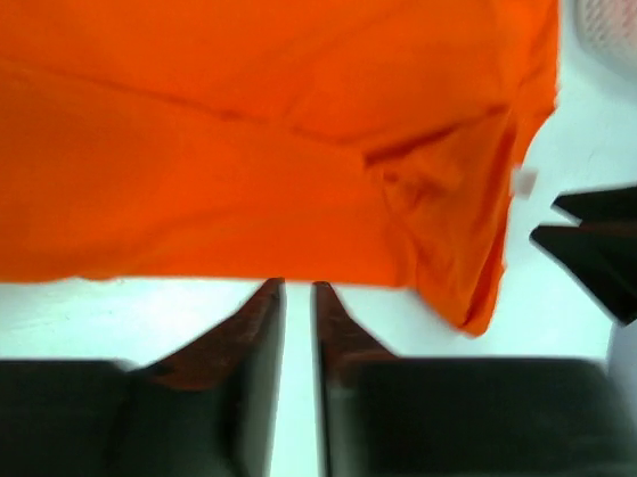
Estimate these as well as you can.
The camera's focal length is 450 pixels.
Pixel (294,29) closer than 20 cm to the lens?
No

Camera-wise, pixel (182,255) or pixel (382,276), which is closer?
Pixel (182,255)

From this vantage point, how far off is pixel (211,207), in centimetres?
26.8 cm

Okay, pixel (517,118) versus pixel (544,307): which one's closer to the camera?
Pixel (517,118)

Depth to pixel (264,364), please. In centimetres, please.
10.3 cm

